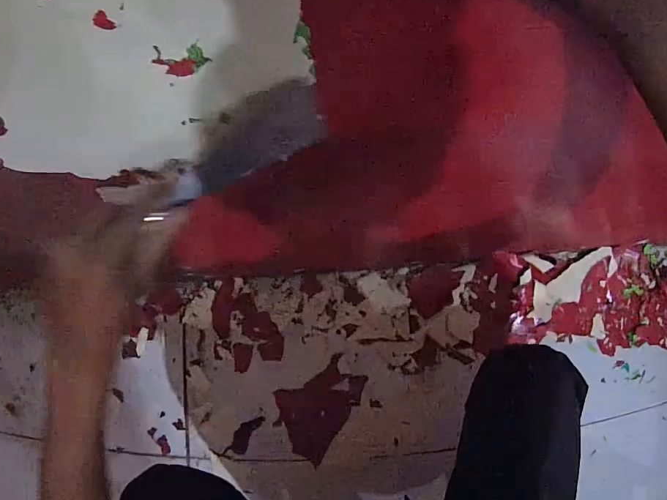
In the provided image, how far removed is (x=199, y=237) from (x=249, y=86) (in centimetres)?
53.2

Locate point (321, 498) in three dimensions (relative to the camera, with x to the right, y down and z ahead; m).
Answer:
(-0.012, 0.410, 0.666)

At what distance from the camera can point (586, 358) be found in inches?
28.12

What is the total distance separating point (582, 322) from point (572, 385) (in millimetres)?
323

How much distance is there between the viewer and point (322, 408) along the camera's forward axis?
2.320 ft

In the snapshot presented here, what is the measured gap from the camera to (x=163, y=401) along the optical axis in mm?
708

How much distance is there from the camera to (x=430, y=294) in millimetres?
741

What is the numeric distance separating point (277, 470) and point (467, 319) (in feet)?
1.330

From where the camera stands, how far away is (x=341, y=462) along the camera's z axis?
0.682 meters

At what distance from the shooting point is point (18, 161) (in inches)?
11.55

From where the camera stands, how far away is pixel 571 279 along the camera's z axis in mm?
727

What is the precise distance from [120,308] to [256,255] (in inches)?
19.29

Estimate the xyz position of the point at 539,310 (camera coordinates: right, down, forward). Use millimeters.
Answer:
(352, 103, 708)

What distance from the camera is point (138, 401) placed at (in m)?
0.708

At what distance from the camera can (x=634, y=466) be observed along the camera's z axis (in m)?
0.645

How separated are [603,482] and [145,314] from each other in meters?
0.904

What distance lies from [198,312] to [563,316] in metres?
0.638

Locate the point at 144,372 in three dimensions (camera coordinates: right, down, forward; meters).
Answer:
(-0.327, 0.217, 0.721)
